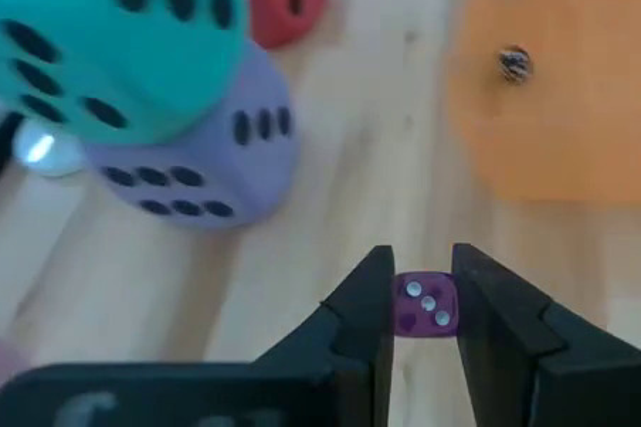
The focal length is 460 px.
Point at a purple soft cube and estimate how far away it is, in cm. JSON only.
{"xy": [207, 179], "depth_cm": 20.9}
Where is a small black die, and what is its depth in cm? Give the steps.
Pixel: (516, 67)
Edge pixels: (516, 46), (516, 82)
Size in the image = 82 - 46 = 36 px
True size ≈ 2.1 cm
Depth = focal length × true size / size in the image = 460 × 2.1 / 36 = 26.8 cm
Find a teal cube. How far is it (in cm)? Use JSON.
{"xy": [88, 6], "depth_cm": 13.4}
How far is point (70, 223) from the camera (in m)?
0.291
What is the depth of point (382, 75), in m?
0.297
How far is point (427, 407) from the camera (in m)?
0.180
